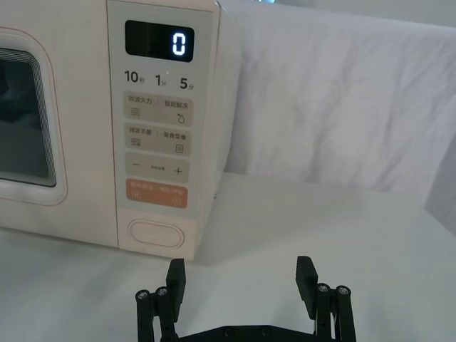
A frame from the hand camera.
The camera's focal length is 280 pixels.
Tell me the distance from the viewpoint to the button at (x=147, y=231). In cm, please. -> 27.9
